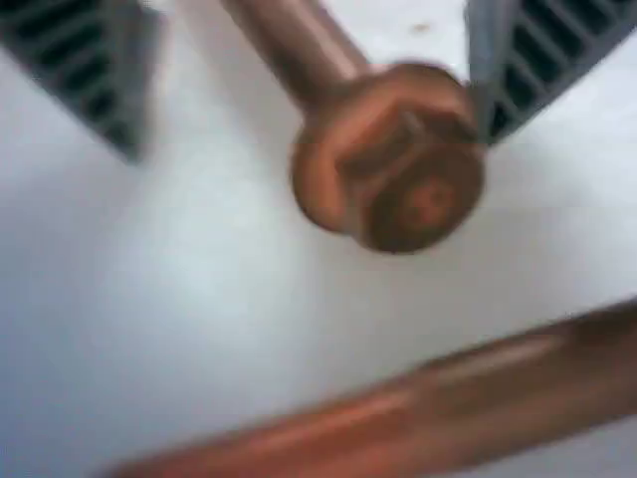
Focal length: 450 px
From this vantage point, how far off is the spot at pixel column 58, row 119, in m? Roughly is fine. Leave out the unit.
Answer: 0.11
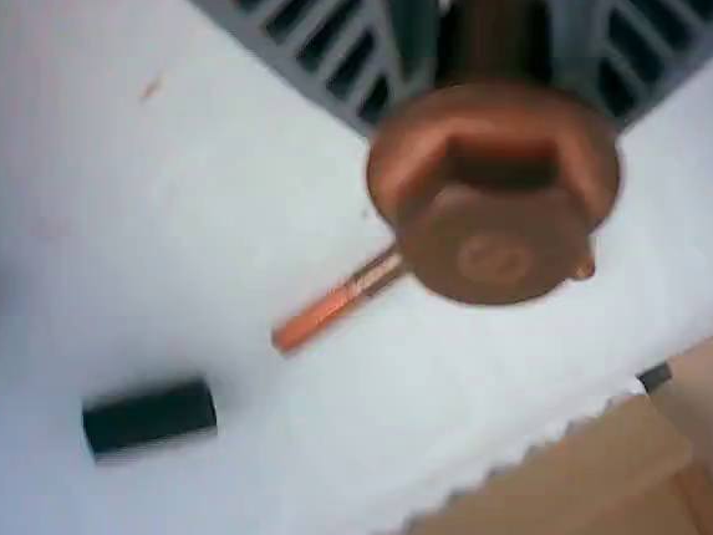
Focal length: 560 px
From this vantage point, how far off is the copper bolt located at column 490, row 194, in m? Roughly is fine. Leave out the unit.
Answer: 0.06
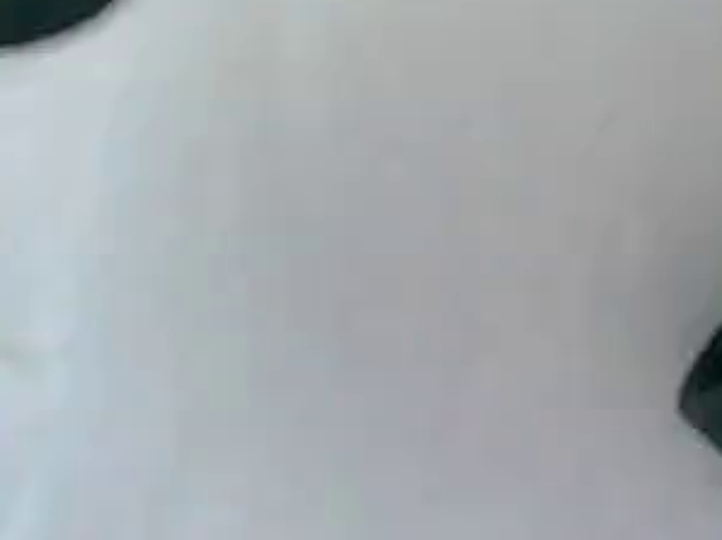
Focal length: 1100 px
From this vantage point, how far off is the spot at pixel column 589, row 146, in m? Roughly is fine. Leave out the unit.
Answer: 0.23
